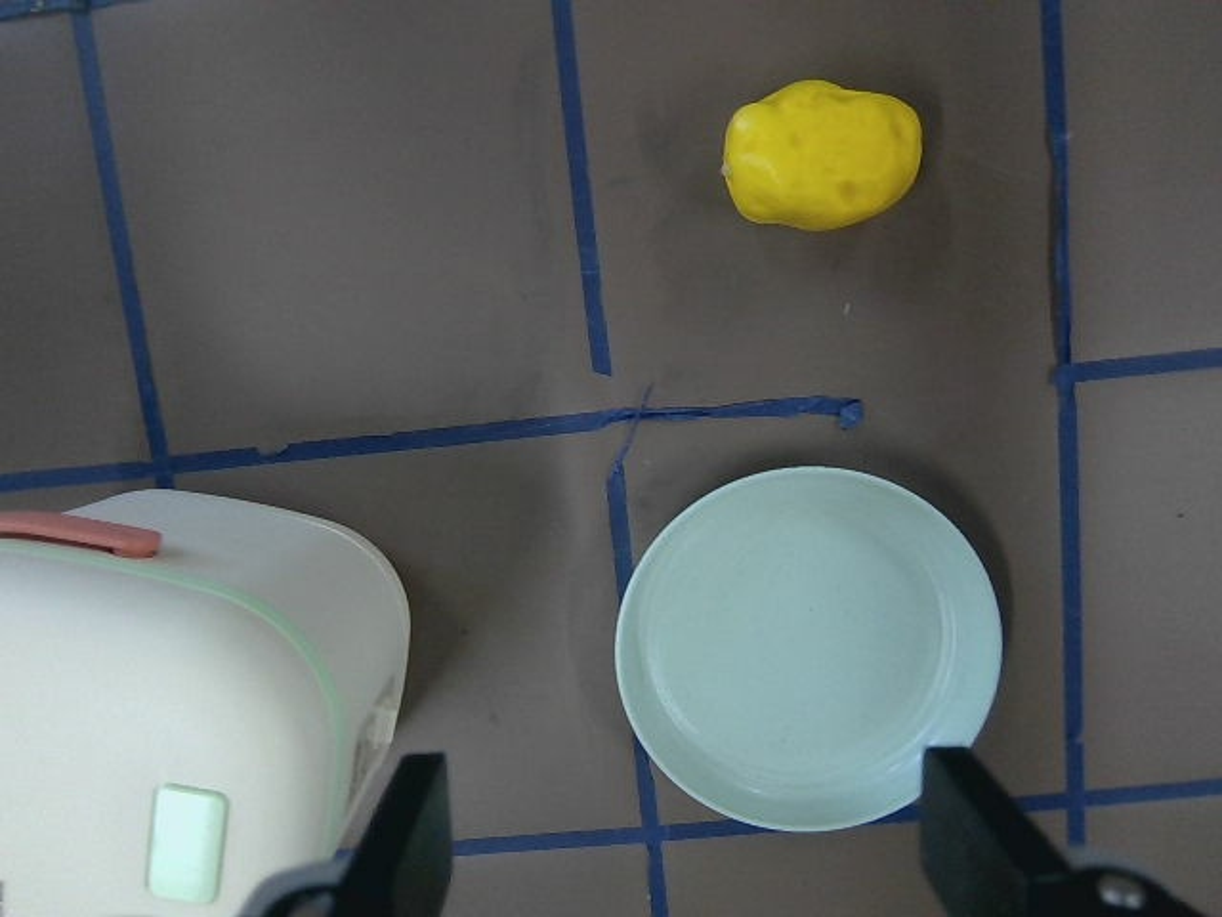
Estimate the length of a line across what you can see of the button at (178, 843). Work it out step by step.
Physical span ≈ 2.5 cm
Opposite edges: (151, 840), (222, 848)
Span in pixels = √((222 − 151)² + (848 − 840)²) = 71 px
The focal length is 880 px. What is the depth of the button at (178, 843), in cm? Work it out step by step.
Distance from the camera = focal length × physical span / span in pixels = 880 × 2.5 / 71 = 31.0 cm
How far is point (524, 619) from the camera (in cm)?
48.9
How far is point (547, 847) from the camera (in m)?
0.510
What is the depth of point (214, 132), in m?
0.450
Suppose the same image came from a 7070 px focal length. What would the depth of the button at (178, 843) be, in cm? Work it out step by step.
Distance from the camera = focal length × physical span / span in pixels = 7070 × 2.5 / 71 = 248.9 cm
